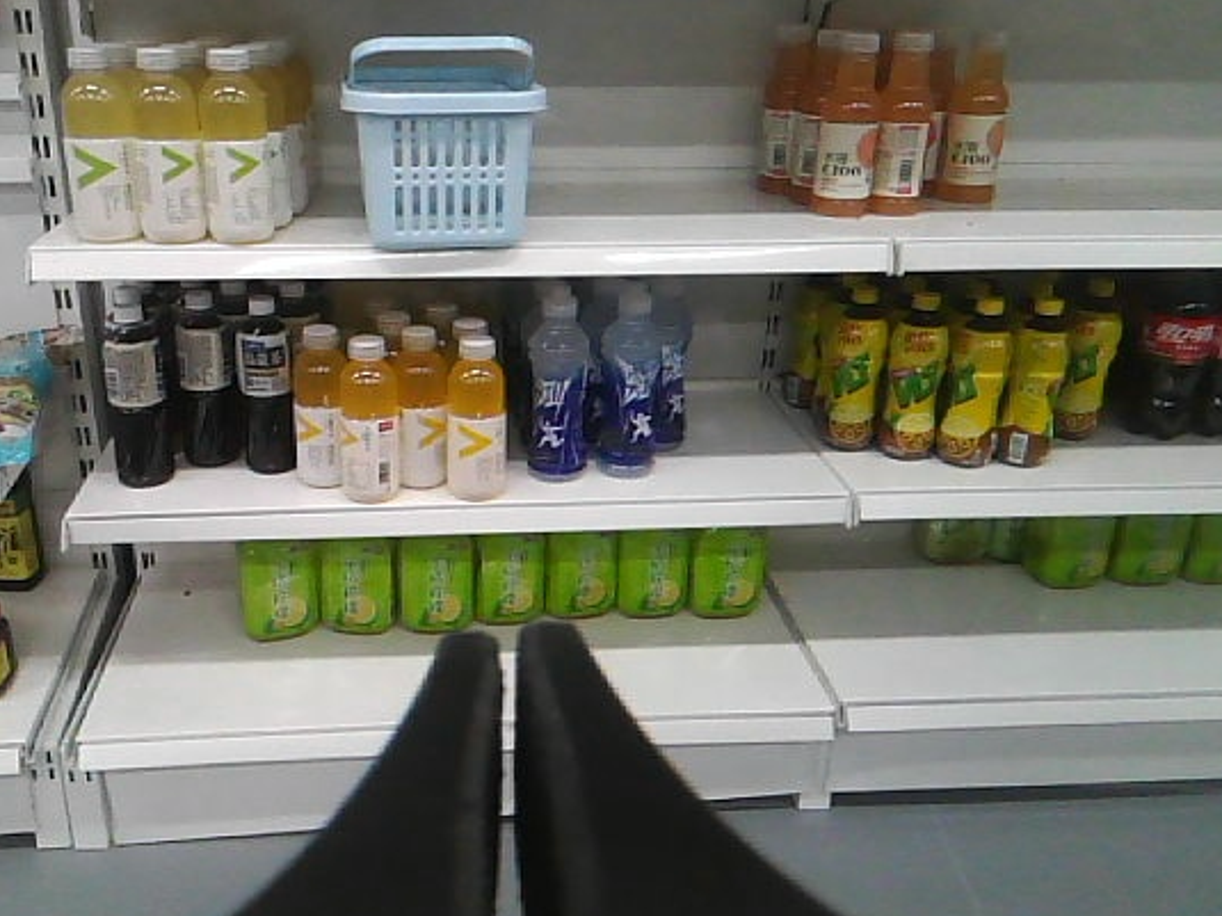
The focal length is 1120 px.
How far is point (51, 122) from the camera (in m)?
1.370
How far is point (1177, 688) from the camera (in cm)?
139.7
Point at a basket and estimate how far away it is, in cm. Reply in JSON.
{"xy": [444, 126], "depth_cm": 107.3}
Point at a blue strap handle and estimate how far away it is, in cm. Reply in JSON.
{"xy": [407, 44], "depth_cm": 104.0}
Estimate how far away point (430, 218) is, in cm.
111.3
